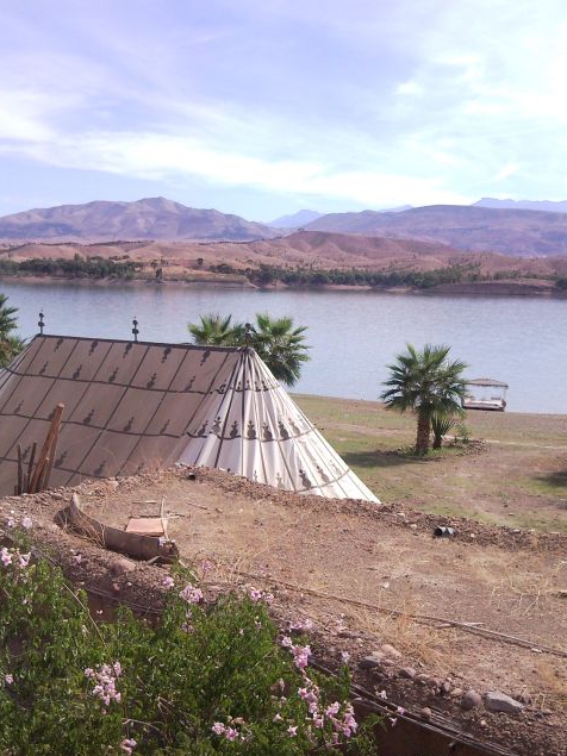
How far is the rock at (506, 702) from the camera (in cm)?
498.8
